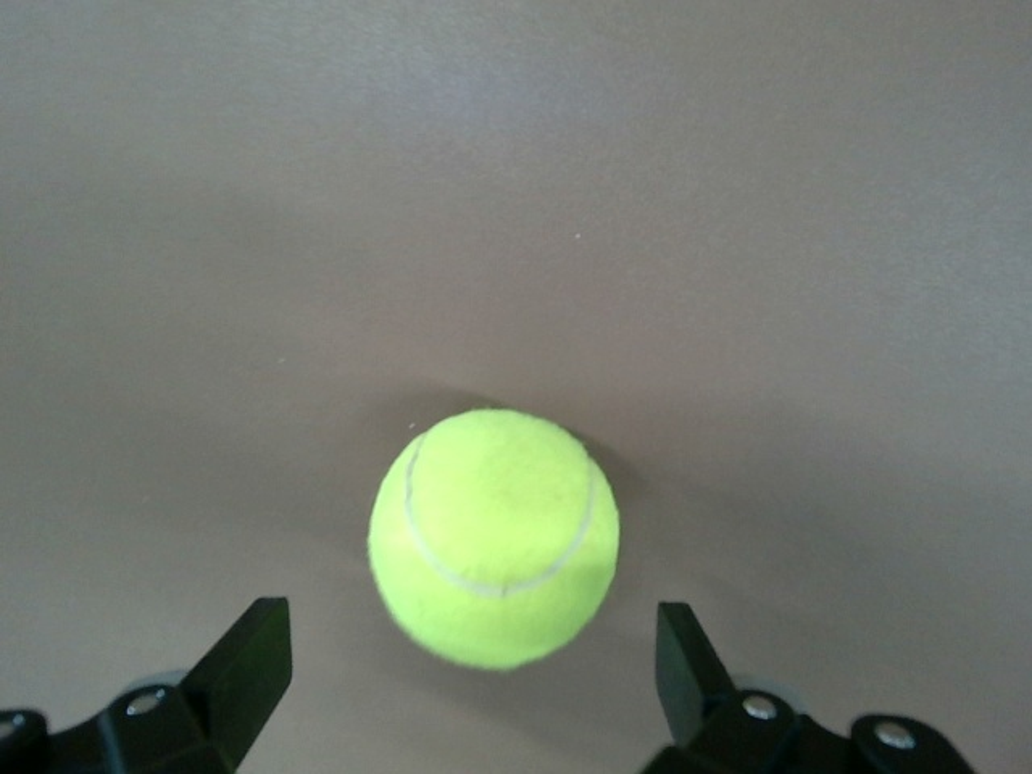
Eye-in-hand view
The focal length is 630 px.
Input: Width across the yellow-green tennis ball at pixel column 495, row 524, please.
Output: 0.066 m
